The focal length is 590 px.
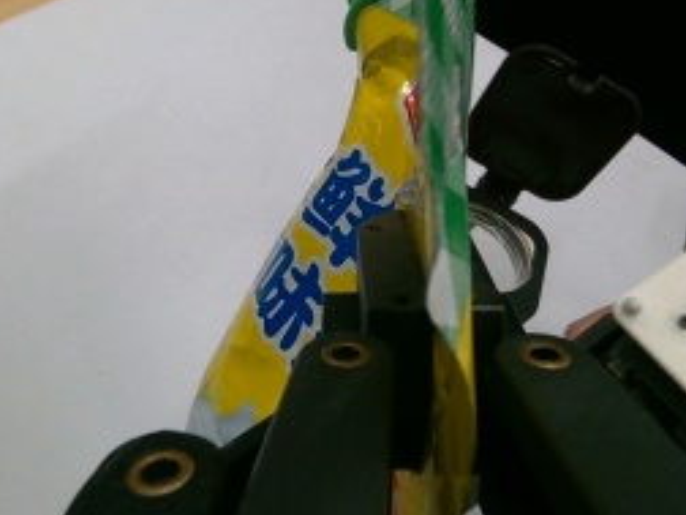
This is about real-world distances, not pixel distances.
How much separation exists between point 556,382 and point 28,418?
263 millimetres

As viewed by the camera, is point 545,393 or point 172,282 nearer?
point 545,393

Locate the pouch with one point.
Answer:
(338, 265)

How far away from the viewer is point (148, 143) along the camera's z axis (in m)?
0.375

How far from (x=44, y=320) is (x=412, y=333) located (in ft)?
0.858

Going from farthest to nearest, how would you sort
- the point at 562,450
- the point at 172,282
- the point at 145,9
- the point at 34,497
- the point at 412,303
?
the point at 145,9 > the point at 172,282 > the point at 34,497 > the point at 412,303 > the point at 562,450

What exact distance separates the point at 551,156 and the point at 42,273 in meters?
0.270

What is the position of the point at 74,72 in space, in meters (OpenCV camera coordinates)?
(-0.177, -0.122, 0.390)

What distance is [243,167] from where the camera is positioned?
38.9cm

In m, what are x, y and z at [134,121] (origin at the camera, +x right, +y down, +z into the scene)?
(-0.134, -0.088, 0.382)

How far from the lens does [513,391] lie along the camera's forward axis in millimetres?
68

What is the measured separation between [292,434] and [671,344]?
0.501ft

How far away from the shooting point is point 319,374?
0.071 m

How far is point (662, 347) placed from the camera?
0.573 feet

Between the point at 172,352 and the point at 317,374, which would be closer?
the point at 317,374

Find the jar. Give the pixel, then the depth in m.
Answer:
[513,246], 0.316 m

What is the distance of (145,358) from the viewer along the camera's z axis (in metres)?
0.297

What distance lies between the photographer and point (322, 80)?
466 mm

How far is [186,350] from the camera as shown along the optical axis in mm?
306
